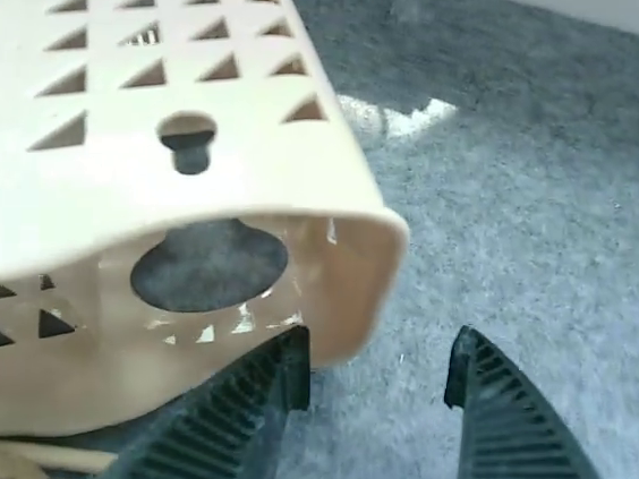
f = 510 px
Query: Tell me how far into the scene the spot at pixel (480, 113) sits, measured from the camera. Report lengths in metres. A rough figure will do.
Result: 0.23 metres
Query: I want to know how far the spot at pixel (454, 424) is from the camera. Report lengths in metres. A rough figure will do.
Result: 0.15 metres
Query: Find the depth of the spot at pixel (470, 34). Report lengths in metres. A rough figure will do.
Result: 0.26 metres
